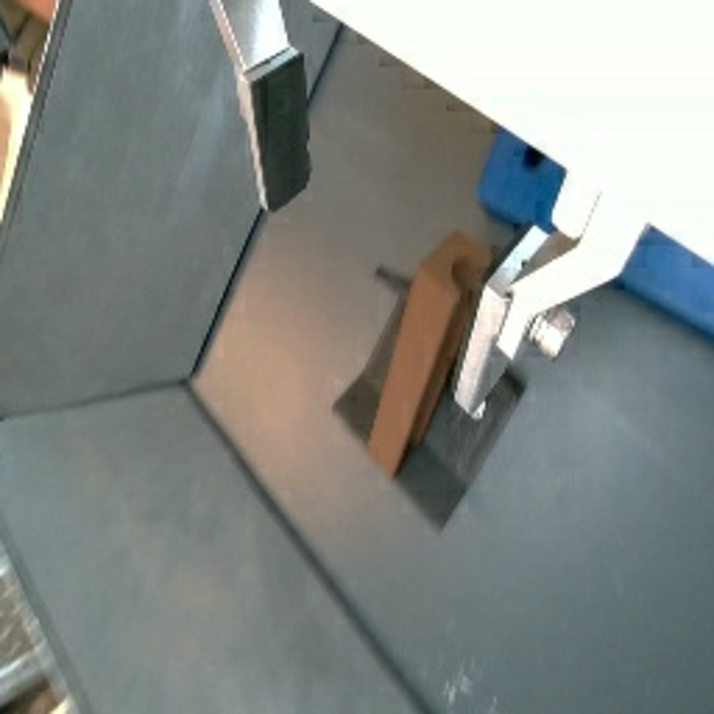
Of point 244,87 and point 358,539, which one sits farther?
point 358,539

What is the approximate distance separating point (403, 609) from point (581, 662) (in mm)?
144

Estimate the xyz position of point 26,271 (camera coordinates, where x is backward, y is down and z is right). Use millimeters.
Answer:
(-429, -64, -321)

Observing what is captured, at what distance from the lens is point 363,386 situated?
39.6cm

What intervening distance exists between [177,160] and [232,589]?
0.317 m

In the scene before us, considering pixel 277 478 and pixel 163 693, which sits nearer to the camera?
pixel 163 693

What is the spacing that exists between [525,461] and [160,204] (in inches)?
15.17

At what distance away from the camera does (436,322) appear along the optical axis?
254 mm

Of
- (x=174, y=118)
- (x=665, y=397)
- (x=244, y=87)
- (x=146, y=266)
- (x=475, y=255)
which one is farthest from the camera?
(x=146, y=266)

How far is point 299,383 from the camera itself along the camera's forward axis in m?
0.441

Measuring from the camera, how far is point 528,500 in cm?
34.6

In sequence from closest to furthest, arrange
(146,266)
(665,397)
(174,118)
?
(665,397) < (174,118) < (146,266)

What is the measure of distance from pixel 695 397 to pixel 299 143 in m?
0.304

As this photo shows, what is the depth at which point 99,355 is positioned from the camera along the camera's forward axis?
0.474 meters

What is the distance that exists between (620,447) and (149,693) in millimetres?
413

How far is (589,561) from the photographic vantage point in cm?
32.7

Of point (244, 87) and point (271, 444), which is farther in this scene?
point (271, 444)

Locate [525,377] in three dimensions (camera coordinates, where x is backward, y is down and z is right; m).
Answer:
(-0.346, 0.013, 0.141)

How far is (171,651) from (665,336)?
1.460 ft

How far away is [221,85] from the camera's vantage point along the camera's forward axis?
0.409 metres

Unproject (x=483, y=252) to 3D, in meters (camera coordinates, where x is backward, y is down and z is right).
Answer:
(-0.266, -0.048, 0.083)

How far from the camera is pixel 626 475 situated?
0.316 metres

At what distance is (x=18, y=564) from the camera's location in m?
0.409
